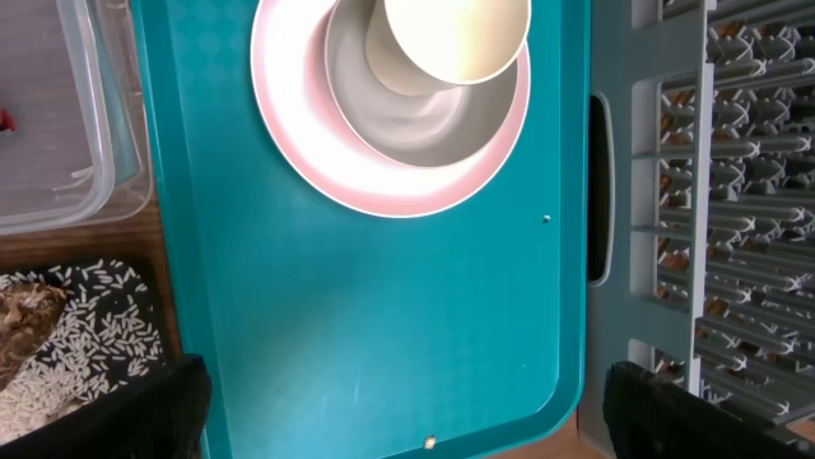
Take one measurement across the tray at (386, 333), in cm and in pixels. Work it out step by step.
Real size ~ 30.1 cm
Edges: (165, 229), (585, 230)
Size in pixels = sqrt((585 - 165)**2 + (230 - 229)**2) = 420 px
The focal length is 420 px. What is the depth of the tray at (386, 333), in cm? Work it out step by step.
Distance from the camera = focal length * real size / size in pixels = 420 * 30.1 / 420 = 30.1 cm
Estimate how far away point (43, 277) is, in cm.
23.4
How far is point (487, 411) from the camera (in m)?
0.346
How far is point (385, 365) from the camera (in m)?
0.311
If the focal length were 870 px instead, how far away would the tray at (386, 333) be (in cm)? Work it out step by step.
Distance from the camera = focal length * real size / size in pixels = 870 * 30.1 / 420 = 62.4 cm
